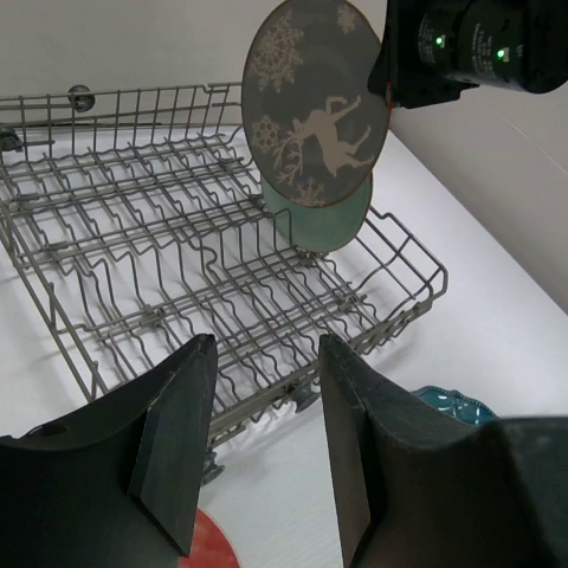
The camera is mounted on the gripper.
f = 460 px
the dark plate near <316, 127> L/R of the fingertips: right
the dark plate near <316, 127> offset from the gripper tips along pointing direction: 0.353 m
